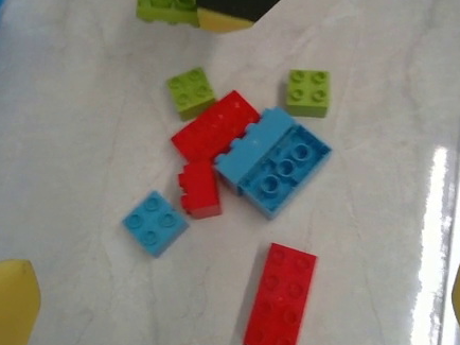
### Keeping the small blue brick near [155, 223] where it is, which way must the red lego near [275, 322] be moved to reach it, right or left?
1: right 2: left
2

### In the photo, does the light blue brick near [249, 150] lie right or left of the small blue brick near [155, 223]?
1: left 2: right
2

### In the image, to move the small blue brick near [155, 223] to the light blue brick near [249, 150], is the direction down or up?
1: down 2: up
2

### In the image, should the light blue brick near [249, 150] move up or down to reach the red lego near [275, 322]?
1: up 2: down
2

